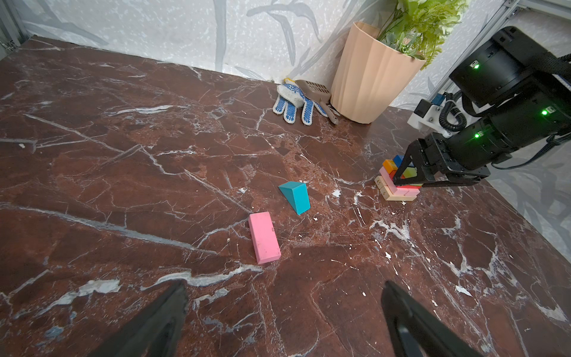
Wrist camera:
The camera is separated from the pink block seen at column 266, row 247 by 256 mm.
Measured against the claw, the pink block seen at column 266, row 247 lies left.
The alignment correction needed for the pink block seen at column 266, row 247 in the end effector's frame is 21 mm to the left and 102 mm down.
